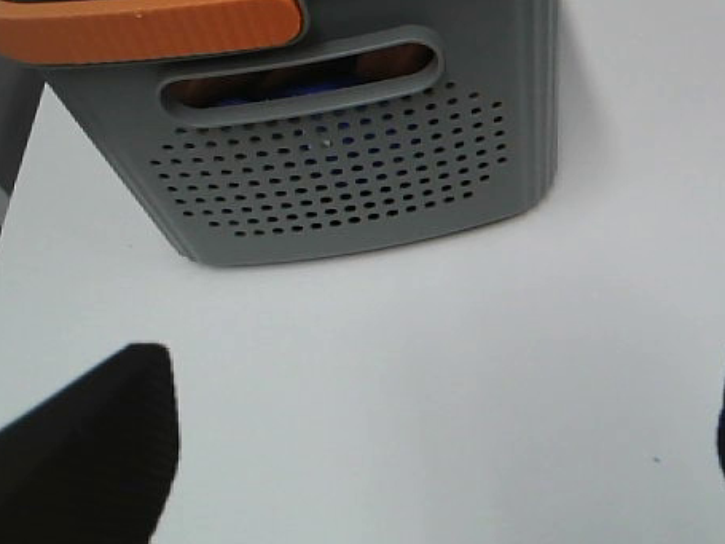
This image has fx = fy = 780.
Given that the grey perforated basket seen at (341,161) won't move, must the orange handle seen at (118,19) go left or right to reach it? Right
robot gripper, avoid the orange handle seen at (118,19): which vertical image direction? Down
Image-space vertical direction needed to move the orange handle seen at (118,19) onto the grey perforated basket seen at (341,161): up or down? Down
